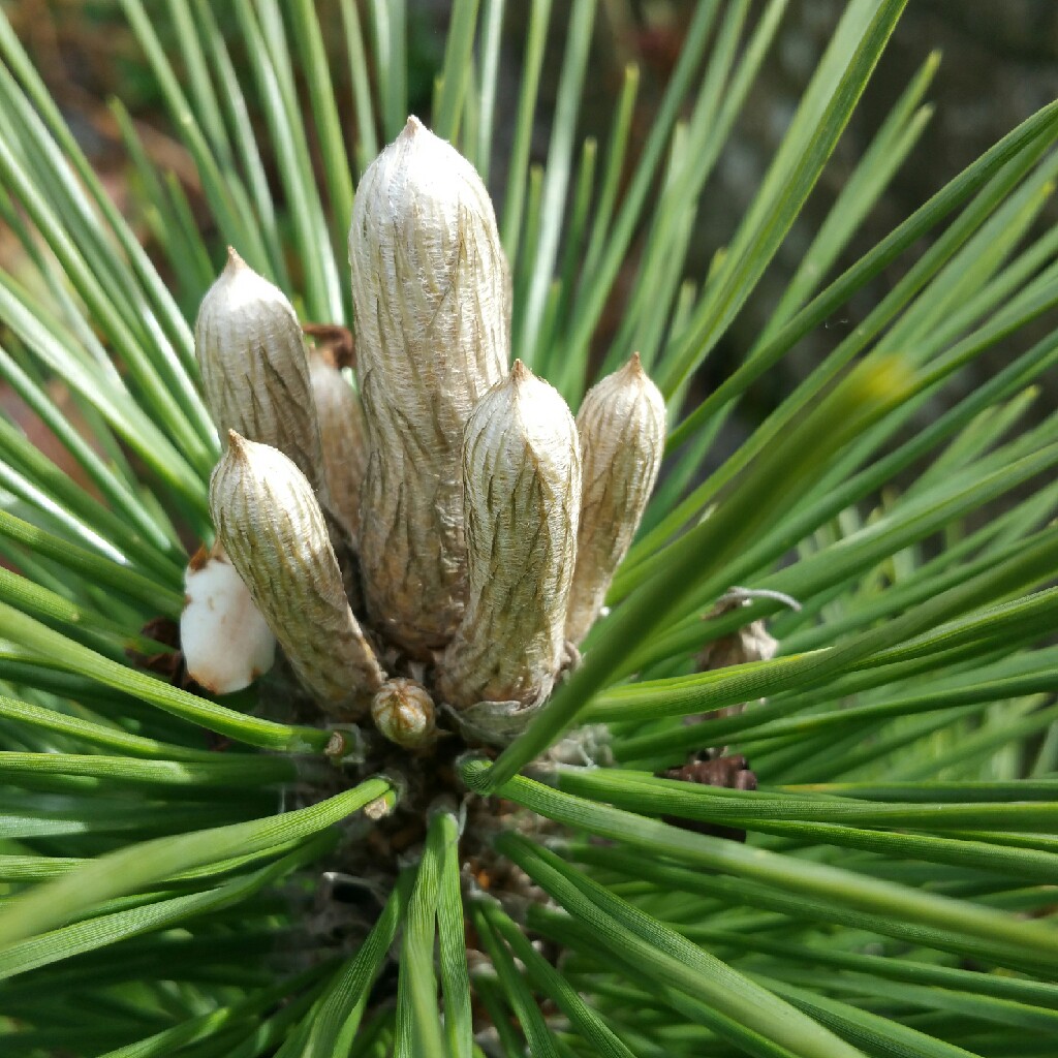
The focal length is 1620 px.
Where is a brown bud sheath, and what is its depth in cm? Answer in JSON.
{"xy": [422, 371], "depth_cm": 10.7}
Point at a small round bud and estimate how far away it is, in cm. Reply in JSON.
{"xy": [404, 713], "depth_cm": 11.1}
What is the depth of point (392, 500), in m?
0.114
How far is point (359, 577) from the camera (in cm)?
12.2
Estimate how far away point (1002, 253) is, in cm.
13.2
